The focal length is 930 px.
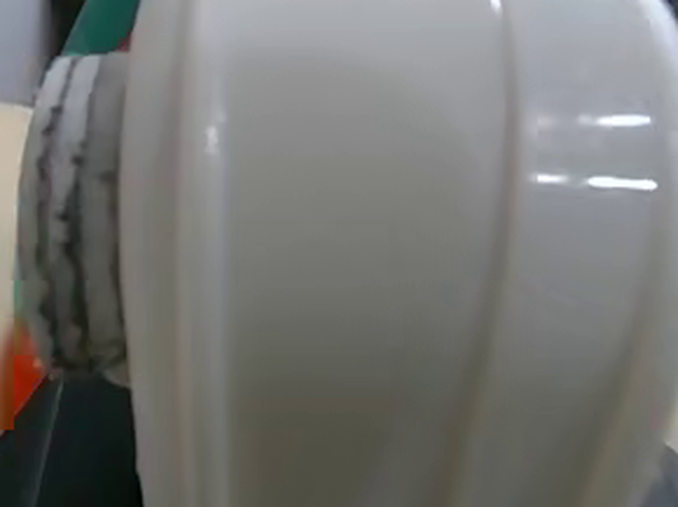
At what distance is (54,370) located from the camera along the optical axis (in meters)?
0.058

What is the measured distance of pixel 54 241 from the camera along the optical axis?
2.20 inches

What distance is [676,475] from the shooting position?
69 millimetres

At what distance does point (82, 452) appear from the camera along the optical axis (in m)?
0.064

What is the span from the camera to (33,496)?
61mm

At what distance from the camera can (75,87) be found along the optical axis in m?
0.058
